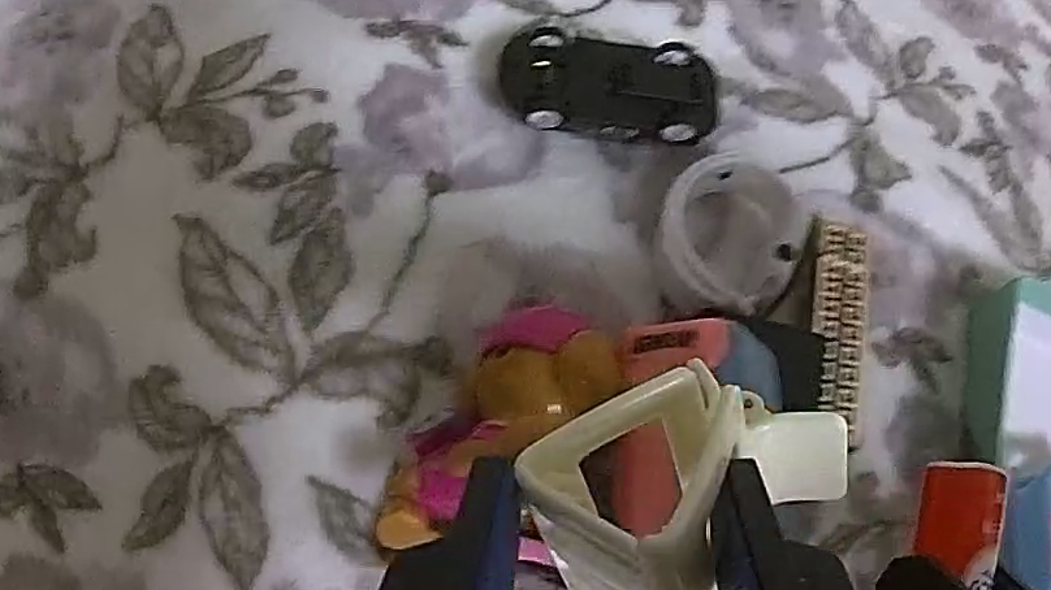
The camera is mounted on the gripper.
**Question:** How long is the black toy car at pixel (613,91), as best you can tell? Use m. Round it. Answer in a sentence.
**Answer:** Measured end to end, the black toy car at pixel (613,91) is approximately 0.07 m.

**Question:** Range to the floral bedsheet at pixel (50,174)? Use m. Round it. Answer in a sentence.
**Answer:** The estimated depth of the floral bedsheet at pixel (50,174) from the camera is 0.21 m.

